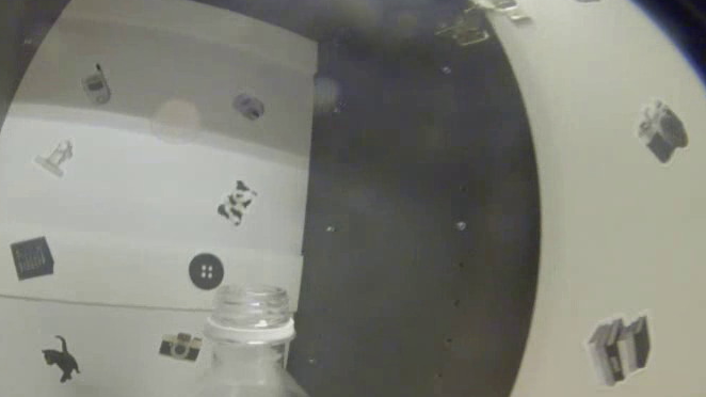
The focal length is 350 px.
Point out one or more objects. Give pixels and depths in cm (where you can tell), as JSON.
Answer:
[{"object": "open cabinet door", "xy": [619, 235]}, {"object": "back wall", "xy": [140, 226], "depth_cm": 26.6}]

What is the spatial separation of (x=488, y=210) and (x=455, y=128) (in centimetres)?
8.2

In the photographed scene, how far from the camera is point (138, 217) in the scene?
267 millimetres

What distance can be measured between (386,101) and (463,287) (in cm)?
21.5

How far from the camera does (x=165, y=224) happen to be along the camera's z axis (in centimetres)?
28.4

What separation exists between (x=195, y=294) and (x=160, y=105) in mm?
231

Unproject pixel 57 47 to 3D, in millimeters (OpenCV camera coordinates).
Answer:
(-290, -219, 236)

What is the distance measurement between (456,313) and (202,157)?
11.38 inches

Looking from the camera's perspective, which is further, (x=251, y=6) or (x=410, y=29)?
(x=251, y=6)

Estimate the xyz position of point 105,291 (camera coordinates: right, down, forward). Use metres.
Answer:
(-0.214, 0.087, 0.228)

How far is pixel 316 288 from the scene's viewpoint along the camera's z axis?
1.139ft

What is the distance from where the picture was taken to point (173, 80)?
0.326m

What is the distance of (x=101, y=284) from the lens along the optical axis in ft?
0.746

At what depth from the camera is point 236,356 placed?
0.296ft

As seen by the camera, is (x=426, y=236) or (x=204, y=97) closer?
(x=426, y=236)

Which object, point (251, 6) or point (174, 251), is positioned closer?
point (174, 251)

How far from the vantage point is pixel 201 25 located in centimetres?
36.4

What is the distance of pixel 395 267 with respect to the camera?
282mm
